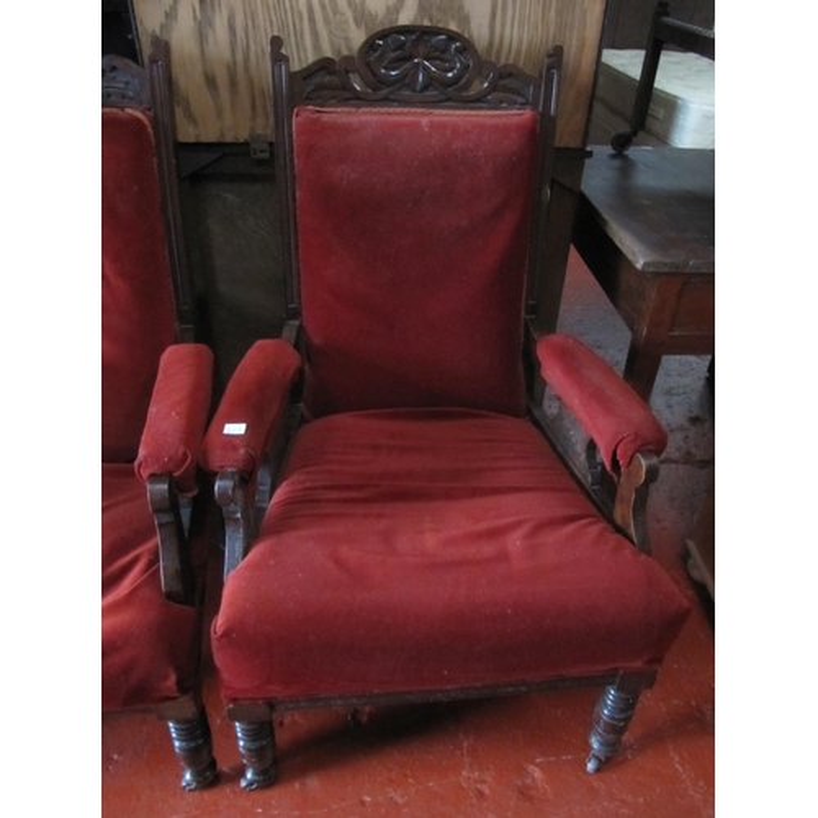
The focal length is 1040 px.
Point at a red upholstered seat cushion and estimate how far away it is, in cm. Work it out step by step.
Pixel: (432, 566)
Opposite edges: (229, 576), (658, 566)
Size in the image = sqrt((658 - 229)^2 + (576 - 566)^2) = 429 px
Physical size ≈ 53.8 cm
Distance from the camera = focal length * physical size / size in the image = 1040 * 53.8 / 429 = 130.4 cm
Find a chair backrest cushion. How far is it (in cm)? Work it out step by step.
Pixel: (131, 278)
Opposite edges: (128, 458), (131, 112)
Size in the image = sqrt((131 - 128)^2 + (458 - 112)^2) = 346 px
Physical size ≈ 50.8 cm
Distance from the camera = focal length * physical size / size in the image = 1040 * 50.8 / 346 = 152.7 cm
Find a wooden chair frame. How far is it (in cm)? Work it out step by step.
Pixel: (417, 92)
Opposite edges: (411, 26), (437, 701)
Size in the image = sqrt((437 - 411)^2 + (701 - 26)^2) = 676 px
Physical size ≈ 98.1 cm
Distance from the camera = focal length * physical size / size in the image = 1040 * 98.1 / 676 = 150.9 cm
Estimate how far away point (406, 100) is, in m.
1.534
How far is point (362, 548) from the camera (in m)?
1.323
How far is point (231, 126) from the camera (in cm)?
164.0
